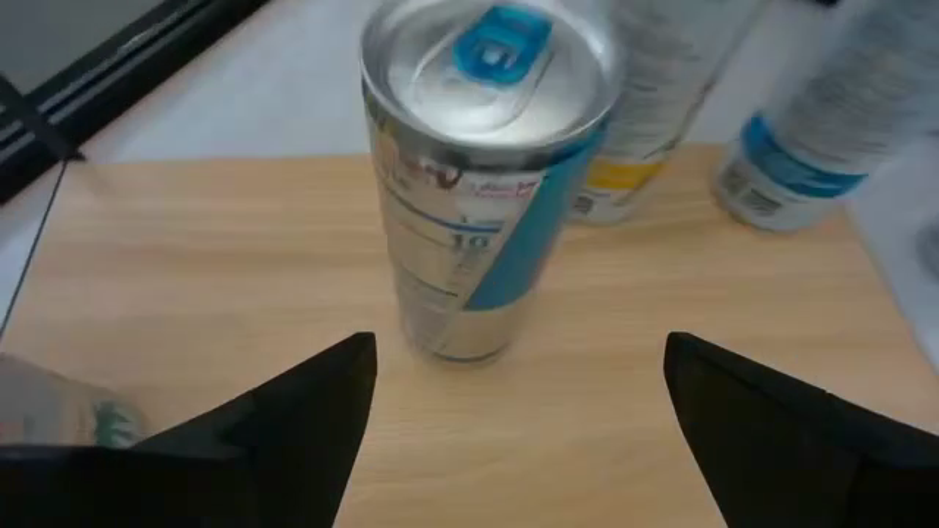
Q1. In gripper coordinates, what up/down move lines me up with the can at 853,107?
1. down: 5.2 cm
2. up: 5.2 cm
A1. 2.

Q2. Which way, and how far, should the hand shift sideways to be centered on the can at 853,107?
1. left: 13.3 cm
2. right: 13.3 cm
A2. 2.

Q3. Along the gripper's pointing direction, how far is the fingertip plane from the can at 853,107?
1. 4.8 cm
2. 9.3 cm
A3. 2.

